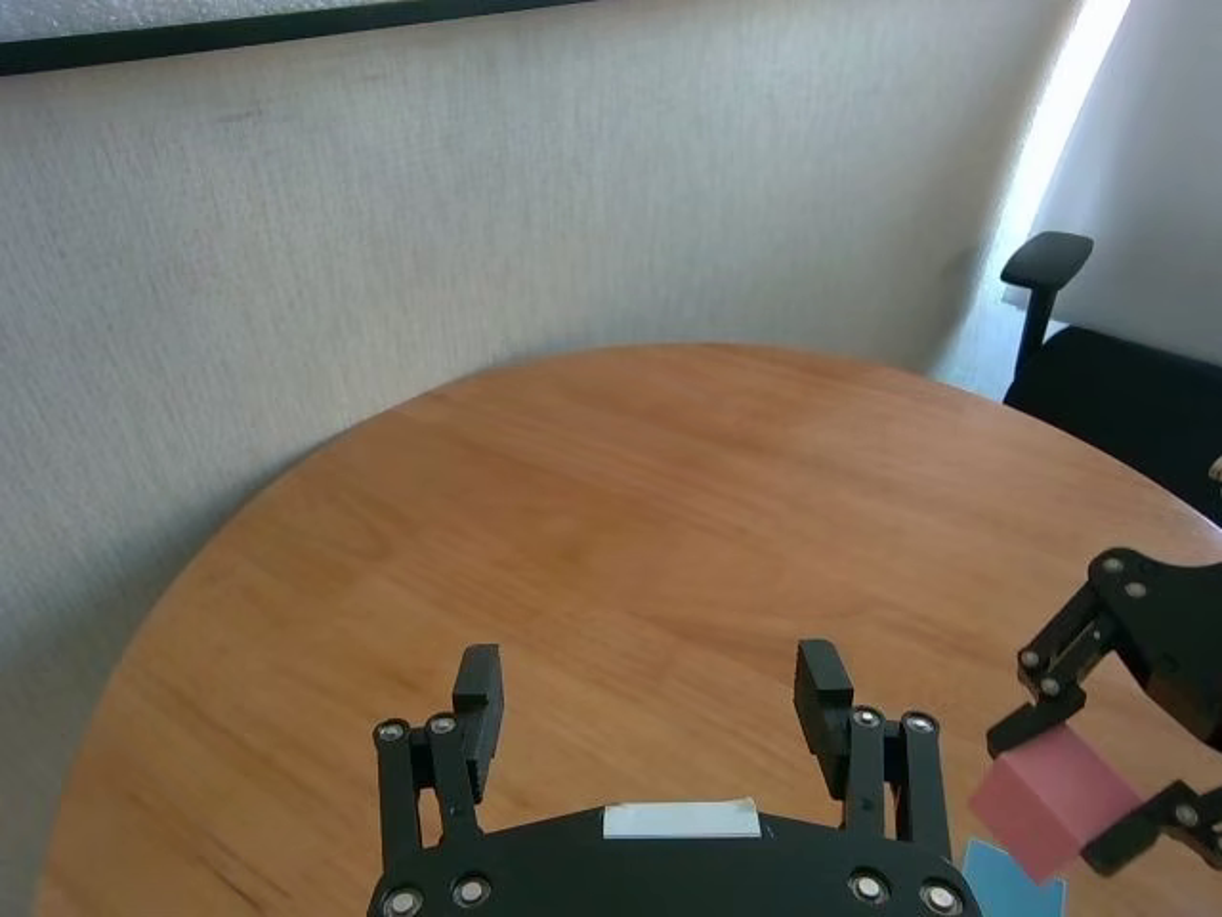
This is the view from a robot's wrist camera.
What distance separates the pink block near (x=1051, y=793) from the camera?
8.7 inches
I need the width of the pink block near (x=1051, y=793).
1.6 inches
